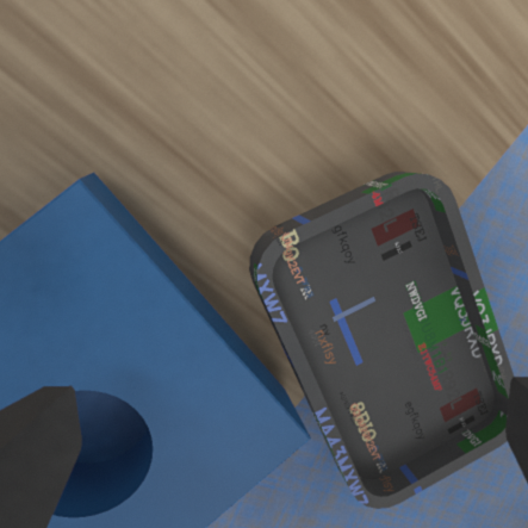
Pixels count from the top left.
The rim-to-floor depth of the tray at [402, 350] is 0.009 meters.
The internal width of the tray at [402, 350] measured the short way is 0.052 meters.
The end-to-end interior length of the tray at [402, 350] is 0.083 meters.
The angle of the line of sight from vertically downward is 16 degrees.
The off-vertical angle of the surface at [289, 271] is 90 degrees.
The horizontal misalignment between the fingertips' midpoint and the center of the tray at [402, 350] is 0.046 meters.
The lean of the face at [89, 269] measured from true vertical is 90 degrees.
